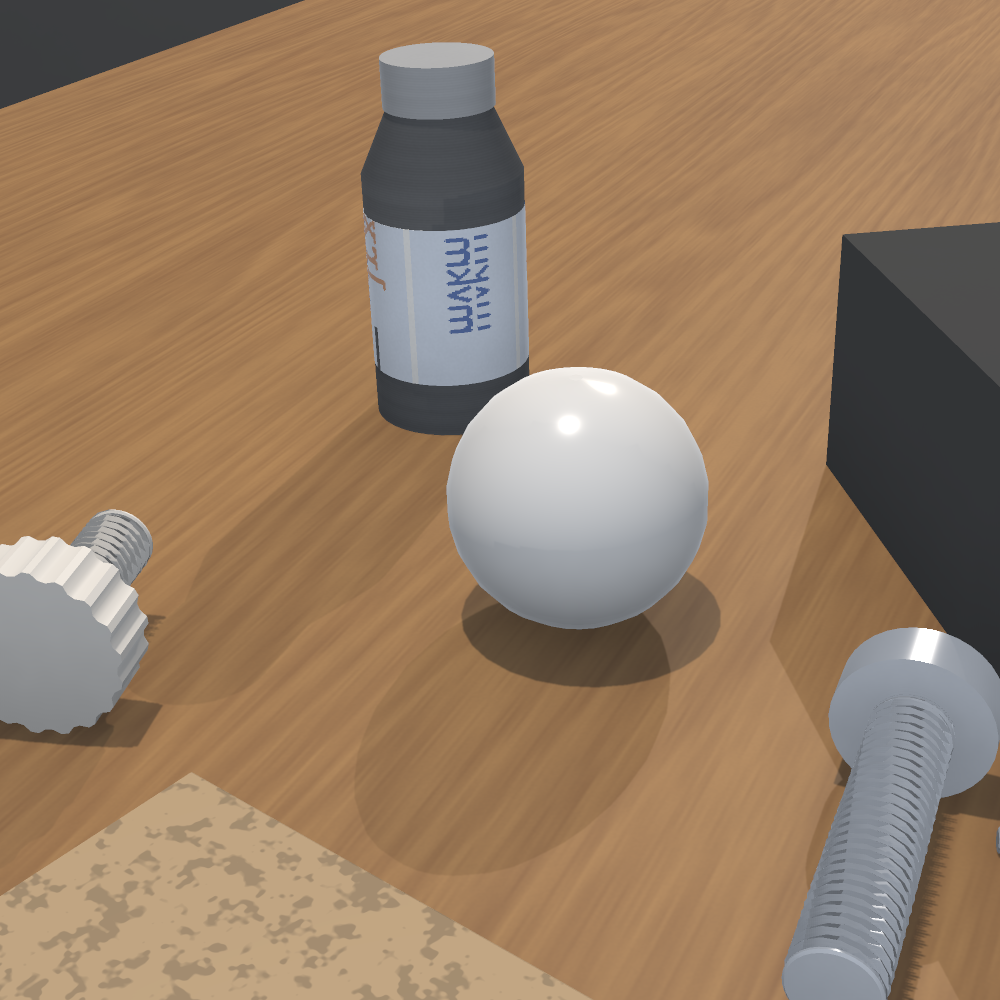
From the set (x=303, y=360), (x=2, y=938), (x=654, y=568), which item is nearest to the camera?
(x=2, y=938)

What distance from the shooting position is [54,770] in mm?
312

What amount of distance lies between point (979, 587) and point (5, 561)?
0.20 metres

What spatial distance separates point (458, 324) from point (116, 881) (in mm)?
210

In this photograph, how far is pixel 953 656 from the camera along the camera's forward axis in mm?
285

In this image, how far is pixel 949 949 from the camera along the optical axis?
0.26m

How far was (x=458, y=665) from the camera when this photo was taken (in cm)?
34.0

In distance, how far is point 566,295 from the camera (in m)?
0.53

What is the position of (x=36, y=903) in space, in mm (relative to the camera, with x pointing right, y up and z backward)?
(-72, -63, -248)

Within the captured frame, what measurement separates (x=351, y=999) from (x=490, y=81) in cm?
25.7

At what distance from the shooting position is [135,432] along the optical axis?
449 mm

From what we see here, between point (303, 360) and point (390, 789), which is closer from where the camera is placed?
point (390, 789)

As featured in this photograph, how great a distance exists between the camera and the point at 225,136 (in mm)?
726

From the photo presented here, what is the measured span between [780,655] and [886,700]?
0.172 feet

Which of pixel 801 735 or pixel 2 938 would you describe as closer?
pixel 2 938

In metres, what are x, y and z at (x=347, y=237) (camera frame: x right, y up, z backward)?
(-0.057, 0.098, -0.594)

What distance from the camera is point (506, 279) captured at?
0.43 metres
